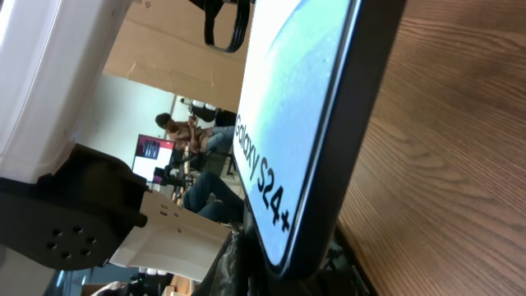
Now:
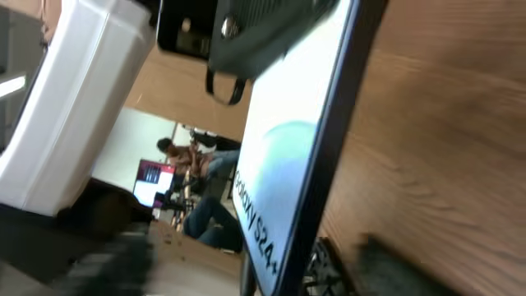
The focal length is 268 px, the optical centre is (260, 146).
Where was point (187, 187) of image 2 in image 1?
[187, 162]
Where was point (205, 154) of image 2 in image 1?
[204, 129]
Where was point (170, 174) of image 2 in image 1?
[169, 150]
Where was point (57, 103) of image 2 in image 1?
[24, 49]
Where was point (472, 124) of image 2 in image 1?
[495, 90]
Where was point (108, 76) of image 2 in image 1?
[85, 19]
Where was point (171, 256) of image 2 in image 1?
[166, 227]
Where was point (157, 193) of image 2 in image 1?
[156, 168]
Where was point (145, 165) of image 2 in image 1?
[143, 140]
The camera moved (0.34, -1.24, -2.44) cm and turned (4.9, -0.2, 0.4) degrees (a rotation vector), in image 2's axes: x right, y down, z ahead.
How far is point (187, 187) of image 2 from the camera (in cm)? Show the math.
In image 1: (187, 162)
Lens distortion: small
With the camera's turn undone = (187, 162) rotated by (-4.9, 0.2, -0.4) degrees = (188, 186)
Shift in x = 188 - 187 = 1 px, too small to triangulate
Depth ≈ 276.0 cm
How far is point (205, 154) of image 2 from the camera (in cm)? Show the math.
In image 1: (204, 129)
Lens distortion: small
With the camera's turn undone = (204, 129) rotated by (-4.9, 0.2, -0.4) degrees = (205, 152)
Shift in y = 152 - 154 = -2 px, too small to triangulate
Depth ≈ 358.9 cm
